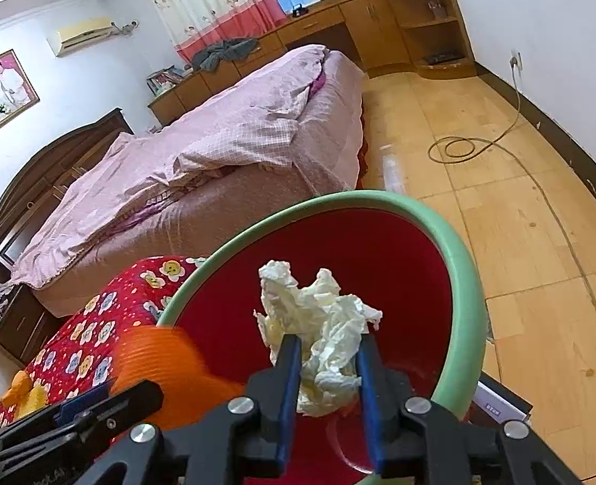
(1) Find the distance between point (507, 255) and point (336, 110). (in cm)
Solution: The distance is about 80.0 centimeters.
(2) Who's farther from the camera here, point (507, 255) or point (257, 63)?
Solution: Point (257, 63) is the more distant one.
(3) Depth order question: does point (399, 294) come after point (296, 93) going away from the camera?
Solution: nope
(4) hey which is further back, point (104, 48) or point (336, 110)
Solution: It's point (104, 48).
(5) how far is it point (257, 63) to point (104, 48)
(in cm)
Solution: Straight line: 182.7 centimeters.
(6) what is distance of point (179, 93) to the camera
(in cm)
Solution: About 316.5 centimeters.
